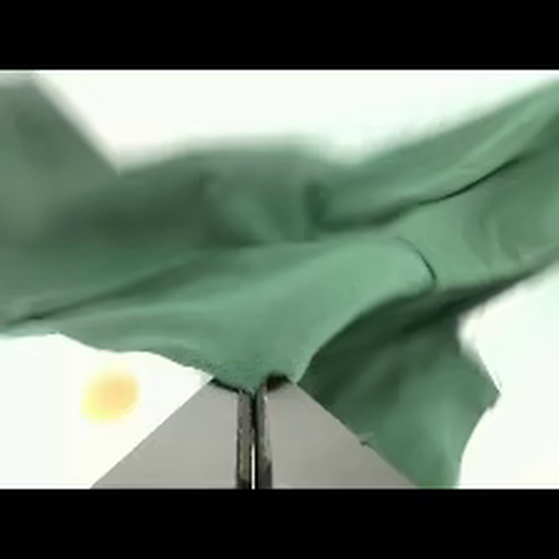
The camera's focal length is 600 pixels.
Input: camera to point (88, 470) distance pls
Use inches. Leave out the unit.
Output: 14.8
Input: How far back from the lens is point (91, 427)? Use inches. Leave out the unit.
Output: 14.7
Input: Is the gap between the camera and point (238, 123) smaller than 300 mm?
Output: No.
